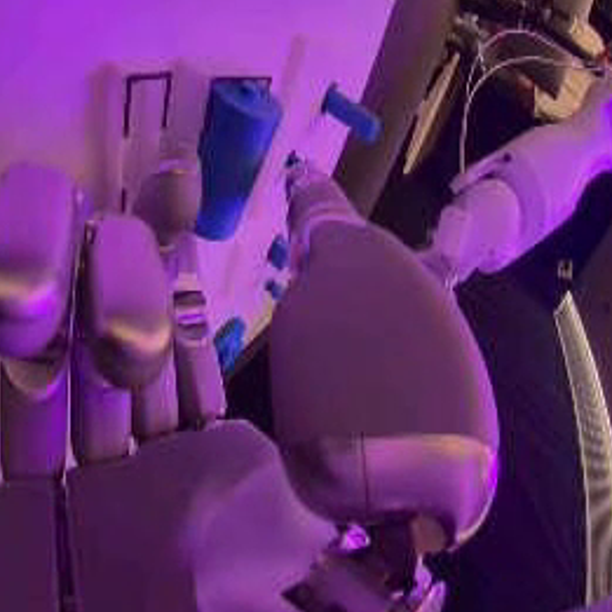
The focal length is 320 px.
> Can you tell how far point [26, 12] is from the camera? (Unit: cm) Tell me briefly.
4.6 centimeters or so.
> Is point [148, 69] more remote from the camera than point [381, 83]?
No.
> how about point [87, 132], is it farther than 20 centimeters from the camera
No.
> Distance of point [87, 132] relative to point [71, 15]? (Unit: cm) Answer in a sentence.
That's roughly 3.6 centimeters.
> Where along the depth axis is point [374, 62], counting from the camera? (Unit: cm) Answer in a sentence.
I'd estimate 28.0 centimeters.
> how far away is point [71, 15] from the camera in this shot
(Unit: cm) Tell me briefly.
Looks like 5.7 centimeters.
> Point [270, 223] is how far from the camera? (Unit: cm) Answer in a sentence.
It's roughly 25.9 centimeters from the lens.
